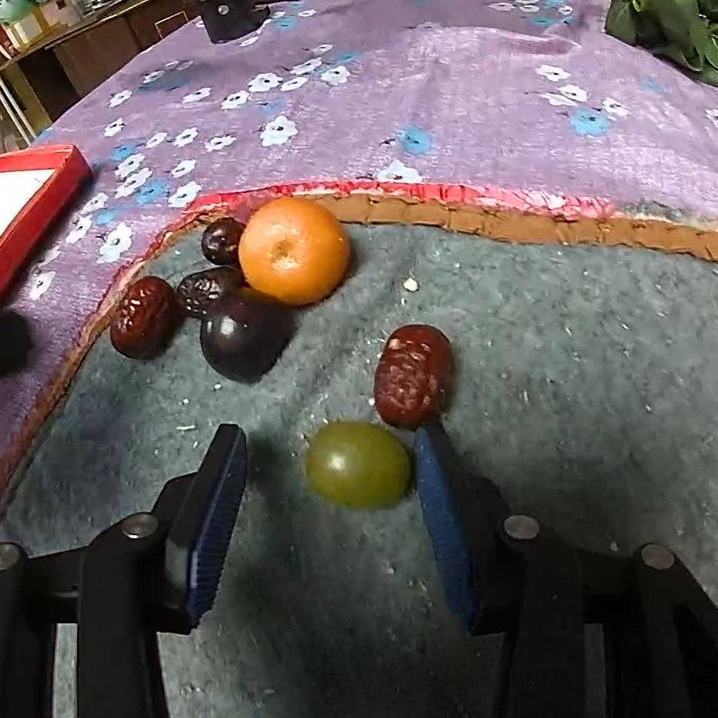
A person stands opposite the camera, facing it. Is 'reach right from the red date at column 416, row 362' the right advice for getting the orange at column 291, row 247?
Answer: yes
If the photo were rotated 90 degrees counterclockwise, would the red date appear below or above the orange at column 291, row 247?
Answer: above
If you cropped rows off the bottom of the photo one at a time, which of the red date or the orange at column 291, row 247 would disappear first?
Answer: the red date
